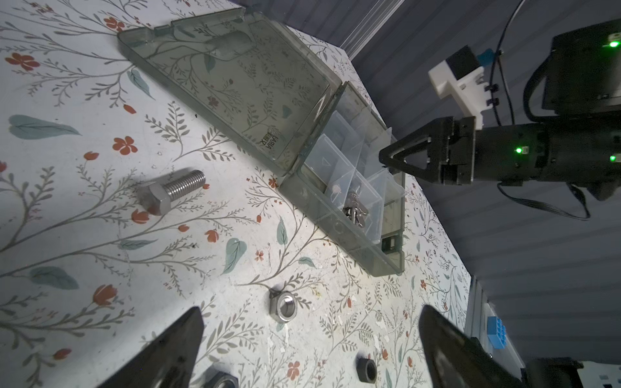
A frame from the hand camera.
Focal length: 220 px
<question>Which way, rightward or leftward in the camera's view, must the silver screw at (156, 196) be slid to knock into the silver nut at (283, 303)?</question>
<answer>rightward</answer>
<question>Starting at the silver screw at (156, 196) in the picture, which horizontal direction leads away from the silver nut at (283, 303), right or left?</question>
<answer>left</answer>
<question>Which side of the photo, top or bottom, should a crop start from so that the silver screw at (156, 196) disappears before the small black nut at (365, 367)?</question>
<answer>top</answer>
<question>Using a heat-style depth colormap where near is light and far is dark, would the small black nut at (365, 367) or the silver screw at (156, 196) be the lighter patch? Answer the silver screw at (156, 196) or the small black nut at (365, 367).</question>
<answer>the silver screw</answer>
<question>If the robot must leave behind whichever item appears nearer the bottom of the photo, which of the silver nut at (283, 303) or the small black nut at (365, 367) does it take?</question>
<answer>the silver nut</answer>
